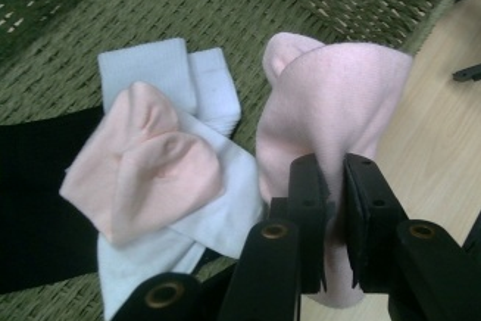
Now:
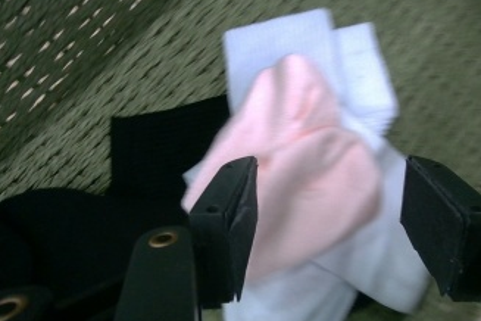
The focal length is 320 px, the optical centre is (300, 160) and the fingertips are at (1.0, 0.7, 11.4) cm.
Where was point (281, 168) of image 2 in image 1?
[131, 162]
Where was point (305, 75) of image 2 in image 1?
[147, 97]
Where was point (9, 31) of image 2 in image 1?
out of view
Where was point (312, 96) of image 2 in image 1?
[153, 111]
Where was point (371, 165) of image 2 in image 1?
[212, 157]
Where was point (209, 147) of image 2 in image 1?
[81, 150]
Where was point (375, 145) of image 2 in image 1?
[218, 142]
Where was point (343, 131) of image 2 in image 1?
[182, 134]
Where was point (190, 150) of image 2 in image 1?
[70, 151]
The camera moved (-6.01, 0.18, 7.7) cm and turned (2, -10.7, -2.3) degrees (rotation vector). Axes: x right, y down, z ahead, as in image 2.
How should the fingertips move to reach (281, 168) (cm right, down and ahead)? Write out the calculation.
Same point in image 1: (131, 162)
Lens distortion: small
Without the rotation = (131, 162) rotated by (-2, 10.7, 2.3) degrees = (201, 167)
Disparity in x = 201 - 281 = -80 px
Pixels from centre = 201 - 300 = -99 px
Depth = (focal length * move right - pixels from centre * move ahead) / disparity = (320 * (-6.01) - (-99) * 7.7) / (-80) = (-1923.2 - (-762.3)) / (-80) = -1160.9 / (-80) = 14.5 cm
Right of the camera = (x - centre x) * depth / focal length = (281 - 300) * 14.5 / 320 = -0.9 cm
Down from the camera = (y - centre y) * depth / focal length = (168 - 160) * 14.5 / 320 = 0.4 cm
Offset = (right, down, depth) - fingertips = (-0.9, 0.4, 14.5) - (1.0, 0.7, 11.4) = (-1.9, -0.3, 3.1) cm
Between the fingers? no
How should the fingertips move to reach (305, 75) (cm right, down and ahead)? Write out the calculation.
Same point in image 1: (147, 97)
Lens distortion: small
Without the rotation = (147, 97) rotated by (-2, 10.7, 2.3) degrees = (218, 108)
Disparity in x = 218 - 305 = -87 px
Pixels from centre = 218 - 300 = -82 px
Depth = (focal length * move right - pixels from centre * move ahead) / disparity = (320 * (-6.01) - (-82) * 7.7) / (-87) = (-1923.2 - (-631.4)) / (-87) = -1291.8 / (-87) = 14.8 cm
Right of the camera = (x - centre x) * depth / focal length = (305 - 300) * 14.8 / 320 = 0.2 cm
Down from the camera = (y - centre y) * depth / focal length = (75 - 160) * 14.8 / 320 = -3.9 cm
Offset = (right, down, depth) - fingertips = (0.2, -3.9, 14.8) - (1.0, 0.7, 11.4) = (-0.8, -4.6, 3.4) cm
Between the fingers? no
